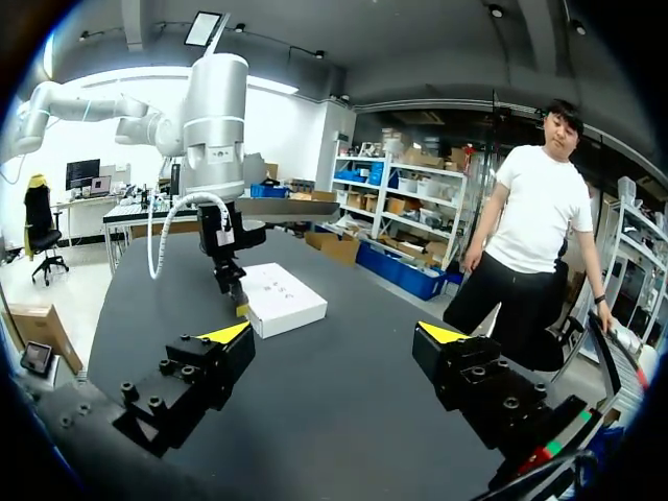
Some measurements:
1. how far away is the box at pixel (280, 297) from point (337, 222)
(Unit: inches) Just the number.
137.3
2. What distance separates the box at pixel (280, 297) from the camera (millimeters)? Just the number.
407
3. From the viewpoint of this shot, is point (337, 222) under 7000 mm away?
yep
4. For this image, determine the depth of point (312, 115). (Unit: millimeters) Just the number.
3588
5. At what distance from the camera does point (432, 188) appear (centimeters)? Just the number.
250.1
